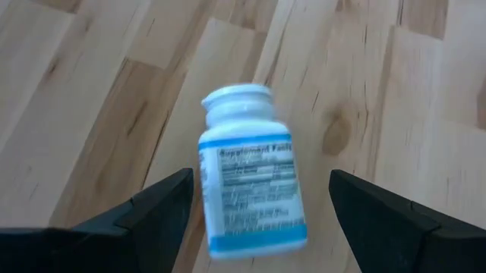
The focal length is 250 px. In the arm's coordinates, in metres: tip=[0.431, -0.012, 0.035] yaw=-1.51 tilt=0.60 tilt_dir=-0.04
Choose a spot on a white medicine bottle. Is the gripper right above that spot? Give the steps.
White medicine bottle: pixel (250, 178)
Spot straight below the gripper: (265, 182)
Gap right in the picture ≈ -0.007 m
Gap up in the picture ≈ 0.001 m
Picture right, in the arm's axes = (cos(yaw), sin(yaw)) = (cos(-1.51), sin(-1.51)) = (0.061, -0.998)
Picture up, in the arm's axes = (-sin(yaw), cos(yaw)) = (0.998, 0.061)
Move = gap right × picture right + gap up × picture up = -0.007 × (0.061, -0.998) + 0.001 × (0.998, 0.061) = (0.001, 0.007) m
New position = tip + move = (0.431, -0.012) + (0.001, 0.007) = (0.432, -0.005) m
Distance to move = √(0.001² + 0.007²) = 0.007 m
Lined up (within 0.02 m)? 0.007 < 0.02, so yes
